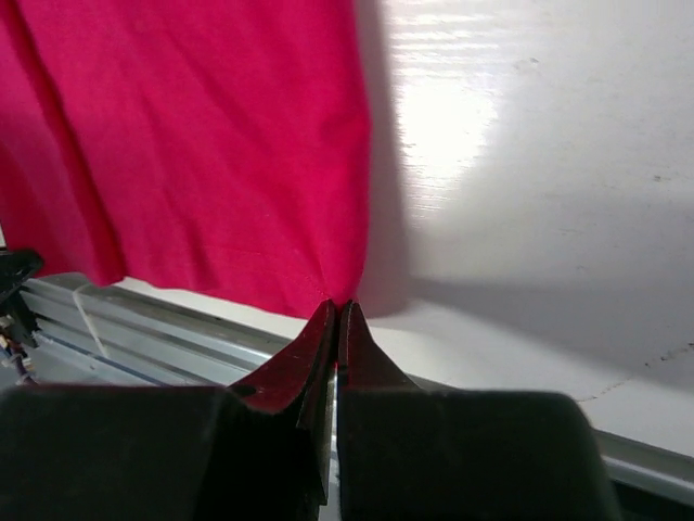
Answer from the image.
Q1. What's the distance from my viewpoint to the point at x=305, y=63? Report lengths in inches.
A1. 5.1

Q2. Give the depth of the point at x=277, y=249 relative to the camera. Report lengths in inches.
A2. 6.9

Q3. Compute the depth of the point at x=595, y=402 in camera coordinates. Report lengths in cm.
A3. 14.4

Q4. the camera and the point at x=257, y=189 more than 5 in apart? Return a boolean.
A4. True

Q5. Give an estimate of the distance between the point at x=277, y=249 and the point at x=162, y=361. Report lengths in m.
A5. 0.176

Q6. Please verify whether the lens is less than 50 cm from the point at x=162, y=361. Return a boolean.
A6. True

